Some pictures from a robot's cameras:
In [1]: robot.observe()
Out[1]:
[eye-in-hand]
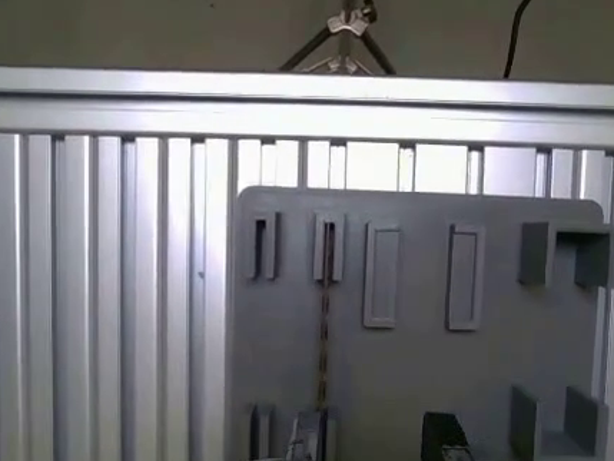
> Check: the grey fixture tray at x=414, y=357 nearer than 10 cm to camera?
No.
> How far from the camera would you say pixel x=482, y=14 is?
That's 109.8 cm.
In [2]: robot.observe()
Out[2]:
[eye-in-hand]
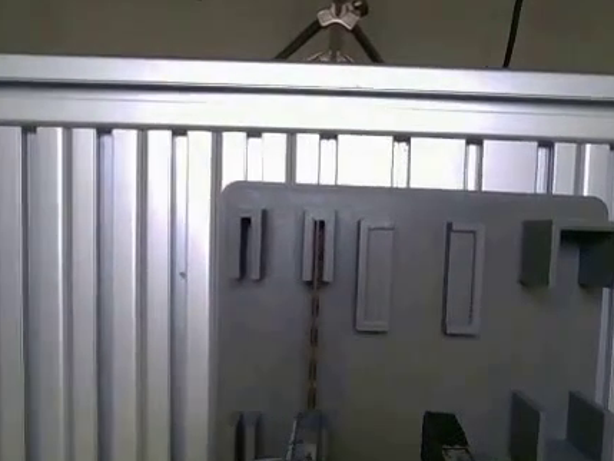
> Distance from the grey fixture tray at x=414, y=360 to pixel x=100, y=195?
Approximately 19.0 cm.
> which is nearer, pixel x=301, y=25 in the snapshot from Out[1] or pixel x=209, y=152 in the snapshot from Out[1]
Pretty sure it's pixel x=209, y=152 in the snapshot from Out[1].
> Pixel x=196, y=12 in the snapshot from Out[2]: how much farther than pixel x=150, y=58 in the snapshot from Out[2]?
About 77.5 cm.
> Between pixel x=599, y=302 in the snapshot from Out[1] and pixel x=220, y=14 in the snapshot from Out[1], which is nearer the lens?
The nearer one is pixel x=599, y=302 in the snapshot from Out[1].
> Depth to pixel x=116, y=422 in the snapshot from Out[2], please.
30.6 cm, roughly.
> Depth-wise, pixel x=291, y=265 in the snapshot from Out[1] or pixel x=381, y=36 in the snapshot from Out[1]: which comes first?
It looks like pixel x=291, y=265 in the snapshot from Out[1] is nearer.
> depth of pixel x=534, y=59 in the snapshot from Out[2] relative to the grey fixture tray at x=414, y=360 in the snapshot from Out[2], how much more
About 78.0 cm further away.
